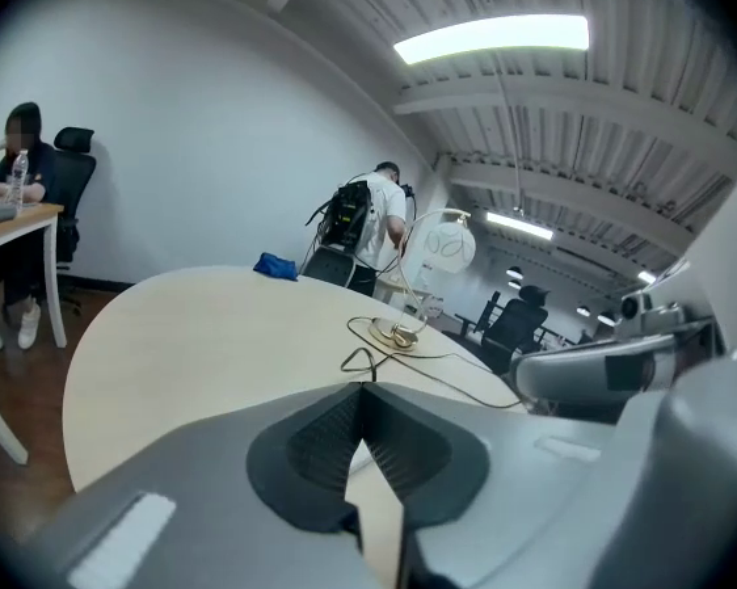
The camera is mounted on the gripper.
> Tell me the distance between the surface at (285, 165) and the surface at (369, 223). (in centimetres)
105.9
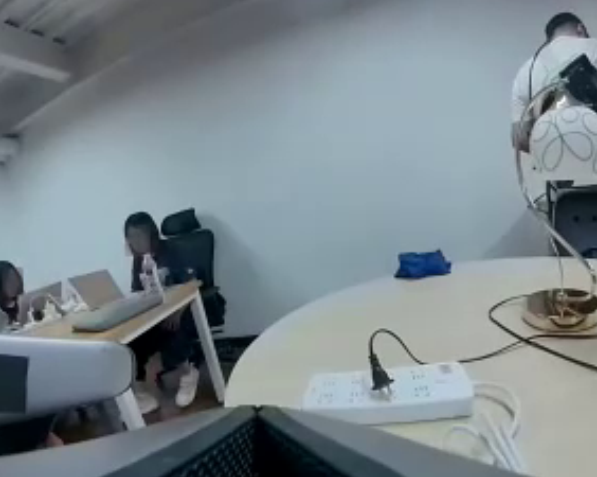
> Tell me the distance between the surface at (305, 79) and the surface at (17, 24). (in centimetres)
222.9
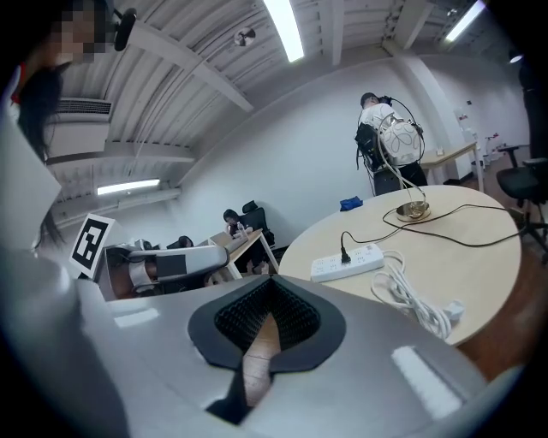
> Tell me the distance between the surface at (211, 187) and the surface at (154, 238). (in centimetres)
214.0
